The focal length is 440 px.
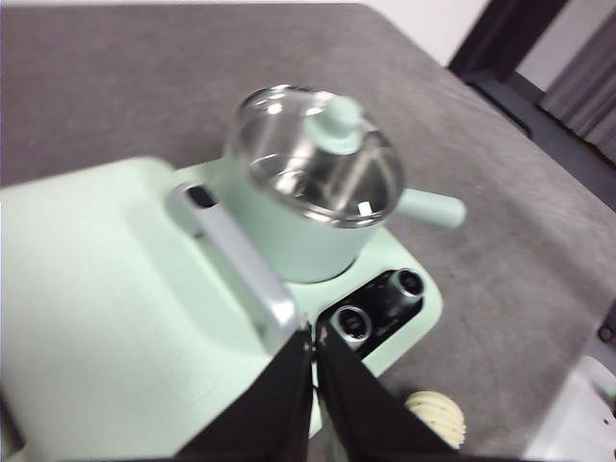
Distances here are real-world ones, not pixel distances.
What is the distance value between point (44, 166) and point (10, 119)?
0.246 ft

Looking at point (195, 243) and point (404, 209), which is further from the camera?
point (404, 209)

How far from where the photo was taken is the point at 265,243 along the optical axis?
35.4cm

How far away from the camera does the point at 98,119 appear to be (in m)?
0.498

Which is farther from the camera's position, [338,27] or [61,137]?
[338,27]

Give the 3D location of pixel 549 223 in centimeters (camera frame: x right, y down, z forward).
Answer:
(37.9, -1.3, 71.3)

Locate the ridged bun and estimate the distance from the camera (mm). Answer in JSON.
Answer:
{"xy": [438, 417], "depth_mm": 383}

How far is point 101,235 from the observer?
30.9cm

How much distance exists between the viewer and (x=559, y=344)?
0.540 m

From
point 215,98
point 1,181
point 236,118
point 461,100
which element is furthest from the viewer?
point 461,100

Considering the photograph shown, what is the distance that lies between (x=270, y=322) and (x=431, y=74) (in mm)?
806

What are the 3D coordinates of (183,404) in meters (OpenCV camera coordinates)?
(-0.078, 0.102, 0.259)

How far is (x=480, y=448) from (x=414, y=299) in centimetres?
15.4

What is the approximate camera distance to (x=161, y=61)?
611mm

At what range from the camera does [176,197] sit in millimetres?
318

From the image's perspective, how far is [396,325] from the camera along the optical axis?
1.285 feet

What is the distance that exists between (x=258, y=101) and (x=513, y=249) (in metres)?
0.442

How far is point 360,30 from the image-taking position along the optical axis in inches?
37.23
